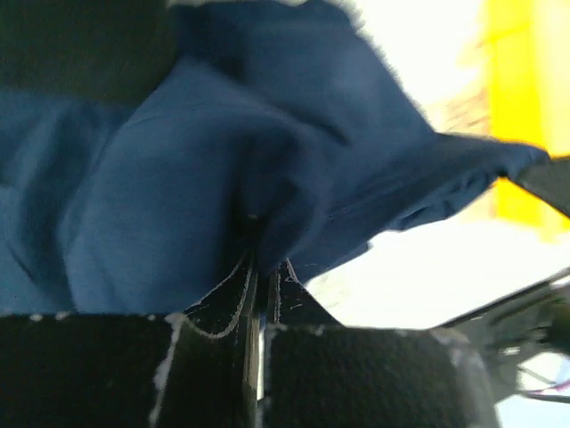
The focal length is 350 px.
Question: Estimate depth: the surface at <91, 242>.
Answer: 16.6 centimetres

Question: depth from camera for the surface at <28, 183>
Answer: 18.4 centimetres

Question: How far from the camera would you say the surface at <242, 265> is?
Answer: 11.9 centimetres

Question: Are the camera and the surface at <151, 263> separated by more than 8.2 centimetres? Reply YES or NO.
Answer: YES

